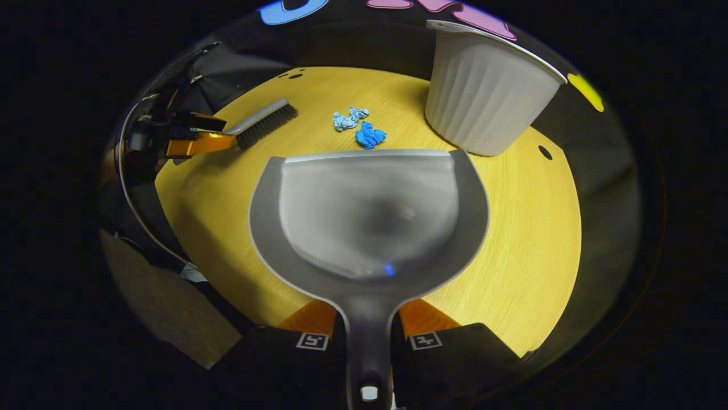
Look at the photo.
[INFO] Euclidean pixel (325, 180)–the dustpan at pixel (368, 216): 63 millimetres
[INFO] distance from camera to the dustpan at pixel (368, 216): 174 millimetres
[INFO] camera range to pixel (277, 229): 163 millimetres
[INFO] pixel (442, 128) z distance from camera: 272 millimetres
